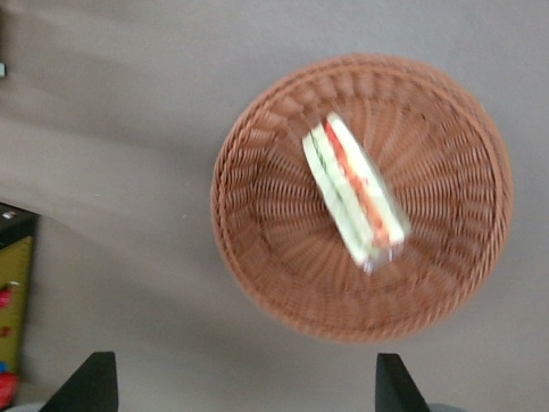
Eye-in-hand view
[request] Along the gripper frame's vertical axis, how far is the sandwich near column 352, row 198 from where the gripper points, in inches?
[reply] 1.2 inches up
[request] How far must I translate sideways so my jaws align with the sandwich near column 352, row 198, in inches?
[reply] 3.0 inches right
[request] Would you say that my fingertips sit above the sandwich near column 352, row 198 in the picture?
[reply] no
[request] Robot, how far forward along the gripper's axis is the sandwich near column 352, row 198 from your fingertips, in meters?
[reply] 0.232 meters
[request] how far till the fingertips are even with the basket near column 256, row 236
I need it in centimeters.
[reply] 32.8 centimeters
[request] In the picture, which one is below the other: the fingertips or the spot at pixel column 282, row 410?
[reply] the spot at pixel column 282, row 410
